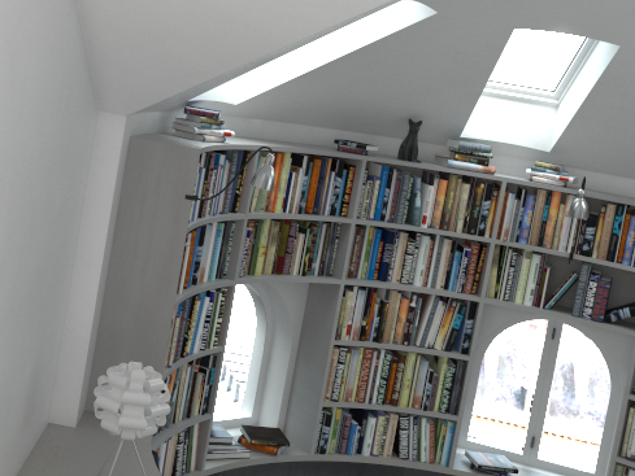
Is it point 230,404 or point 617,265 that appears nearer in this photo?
point 617,265

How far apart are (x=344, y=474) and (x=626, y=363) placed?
6.29 ft

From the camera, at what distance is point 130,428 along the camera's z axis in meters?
4.59

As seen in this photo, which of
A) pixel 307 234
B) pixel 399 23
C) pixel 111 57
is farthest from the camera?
pixel 307 234

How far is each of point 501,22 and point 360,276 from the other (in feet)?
6.17

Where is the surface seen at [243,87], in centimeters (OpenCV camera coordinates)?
(-42, -85, 646)

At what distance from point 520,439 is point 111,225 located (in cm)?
2870

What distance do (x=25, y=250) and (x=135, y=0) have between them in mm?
967

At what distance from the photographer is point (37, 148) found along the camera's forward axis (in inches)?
150

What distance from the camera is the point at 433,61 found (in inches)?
260

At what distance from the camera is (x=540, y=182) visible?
736 cm

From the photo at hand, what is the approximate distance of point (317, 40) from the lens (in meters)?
6.27

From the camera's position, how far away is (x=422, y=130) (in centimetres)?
741

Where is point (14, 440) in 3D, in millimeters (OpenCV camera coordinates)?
(-1182, 792, 4491)

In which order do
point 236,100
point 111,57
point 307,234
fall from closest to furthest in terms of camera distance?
1. point 111,57
2. point 236,100
3. point 307,234

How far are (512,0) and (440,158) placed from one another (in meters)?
1.56

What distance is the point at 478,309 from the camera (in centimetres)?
745

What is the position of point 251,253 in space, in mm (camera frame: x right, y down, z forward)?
(-385, 89, 6707)

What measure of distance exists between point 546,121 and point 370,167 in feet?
3.83

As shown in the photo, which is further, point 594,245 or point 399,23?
point 594,245

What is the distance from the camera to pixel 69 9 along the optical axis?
3943 mm

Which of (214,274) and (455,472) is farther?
(455,472)

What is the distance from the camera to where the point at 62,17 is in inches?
152
